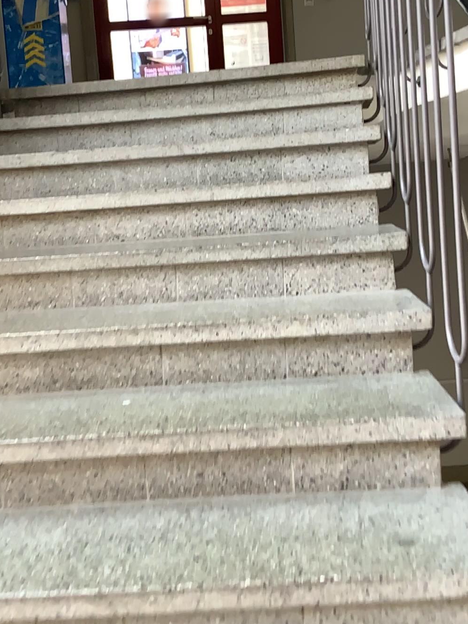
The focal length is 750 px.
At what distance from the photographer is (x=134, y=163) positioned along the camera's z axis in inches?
103

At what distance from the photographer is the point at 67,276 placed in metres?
2.20

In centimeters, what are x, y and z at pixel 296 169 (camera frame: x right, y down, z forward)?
(21, -48, 252)

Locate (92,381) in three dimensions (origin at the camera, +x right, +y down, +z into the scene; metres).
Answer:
(-0.35, 0.17, 1.86)

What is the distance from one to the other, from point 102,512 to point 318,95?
205cm

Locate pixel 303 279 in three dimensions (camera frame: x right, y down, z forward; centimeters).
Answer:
(19, -9, 205)

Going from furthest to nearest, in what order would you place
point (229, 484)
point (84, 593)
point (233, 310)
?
point (233, 310) → point (229, 484) → point (84, 593)

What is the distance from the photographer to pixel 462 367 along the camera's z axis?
1623mm

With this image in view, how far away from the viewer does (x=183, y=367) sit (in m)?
1.86

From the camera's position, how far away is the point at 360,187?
2.41 meters

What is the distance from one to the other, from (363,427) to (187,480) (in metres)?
0.38

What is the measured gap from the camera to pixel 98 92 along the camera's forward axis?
10.1 feet

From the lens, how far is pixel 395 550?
1.33 meters

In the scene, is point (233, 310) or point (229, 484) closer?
point (229, 484)

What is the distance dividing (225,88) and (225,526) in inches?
83.9

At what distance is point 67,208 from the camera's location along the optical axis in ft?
8.01

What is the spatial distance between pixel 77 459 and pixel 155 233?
853 mm

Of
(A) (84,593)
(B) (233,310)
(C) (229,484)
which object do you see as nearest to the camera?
(A) (84,593)

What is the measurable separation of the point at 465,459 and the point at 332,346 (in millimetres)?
413

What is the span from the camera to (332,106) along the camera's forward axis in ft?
9.65

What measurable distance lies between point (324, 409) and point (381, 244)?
691mm
